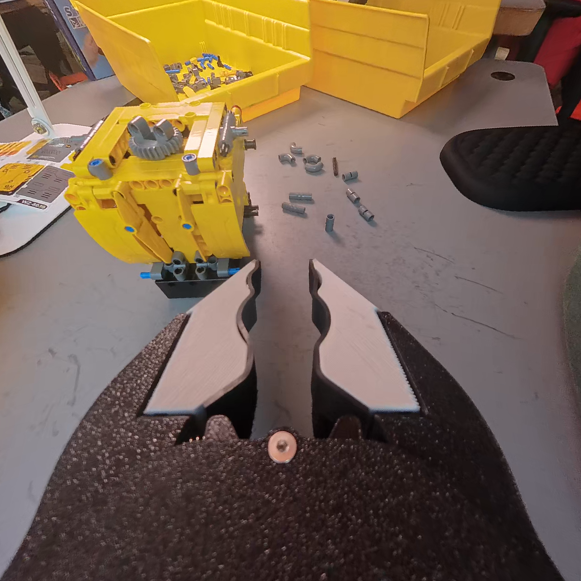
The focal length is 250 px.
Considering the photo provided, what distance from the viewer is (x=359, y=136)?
32.9 cm

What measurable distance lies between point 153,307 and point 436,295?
0.228m

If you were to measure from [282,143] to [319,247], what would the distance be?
18.4 centimetres

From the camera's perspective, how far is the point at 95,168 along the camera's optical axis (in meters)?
0.126

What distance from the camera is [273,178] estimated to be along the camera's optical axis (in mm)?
288

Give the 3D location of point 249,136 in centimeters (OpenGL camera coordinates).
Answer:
(-5.6, 20.9, -33.7)

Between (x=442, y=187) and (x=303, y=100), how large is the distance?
0.870 feet

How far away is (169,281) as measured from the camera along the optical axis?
185 millimetres

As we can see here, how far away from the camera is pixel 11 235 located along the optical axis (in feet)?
0.794

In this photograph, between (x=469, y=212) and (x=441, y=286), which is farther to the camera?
(x=469, y=212)

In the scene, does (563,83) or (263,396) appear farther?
(563,83)

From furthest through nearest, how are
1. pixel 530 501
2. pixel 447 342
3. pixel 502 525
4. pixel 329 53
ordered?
pixel 329 53 → pixel 447 342 → pixel 530 501 → pixel 502 525

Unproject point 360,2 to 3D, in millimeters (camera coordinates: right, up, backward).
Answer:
(110, 451, -388)

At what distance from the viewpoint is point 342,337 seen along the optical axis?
8.5 centimetres

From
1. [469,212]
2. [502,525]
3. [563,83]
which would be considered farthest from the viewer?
[563,83]

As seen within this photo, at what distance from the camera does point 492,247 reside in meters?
0.225

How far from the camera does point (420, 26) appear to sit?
0.874 feet

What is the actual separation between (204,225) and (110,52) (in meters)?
0.436

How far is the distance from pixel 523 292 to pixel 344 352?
208 millimetres

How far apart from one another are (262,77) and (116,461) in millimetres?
402

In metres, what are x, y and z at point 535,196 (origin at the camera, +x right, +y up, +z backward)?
(0.234, 0.089, -0.238)

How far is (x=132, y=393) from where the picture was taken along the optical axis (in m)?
0.066
